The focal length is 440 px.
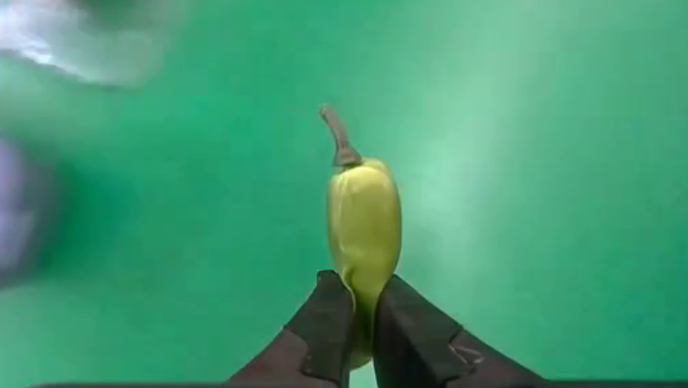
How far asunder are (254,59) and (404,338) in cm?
22.9

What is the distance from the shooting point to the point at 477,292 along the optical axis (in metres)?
0.261

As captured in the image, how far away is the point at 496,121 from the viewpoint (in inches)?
10.45

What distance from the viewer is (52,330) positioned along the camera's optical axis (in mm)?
256

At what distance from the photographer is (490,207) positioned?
0.263 m

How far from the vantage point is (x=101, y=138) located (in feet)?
0.860

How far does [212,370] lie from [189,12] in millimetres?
217

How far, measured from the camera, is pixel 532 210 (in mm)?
263

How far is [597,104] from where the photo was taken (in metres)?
0.267

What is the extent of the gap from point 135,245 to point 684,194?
1.070ft

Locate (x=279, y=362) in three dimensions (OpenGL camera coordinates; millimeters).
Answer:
(-9, -24, -62)

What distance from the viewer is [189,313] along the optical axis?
258mm

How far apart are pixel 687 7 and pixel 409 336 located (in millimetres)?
303

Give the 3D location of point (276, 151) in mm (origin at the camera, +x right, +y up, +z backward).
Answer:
(-40, 25, -263)

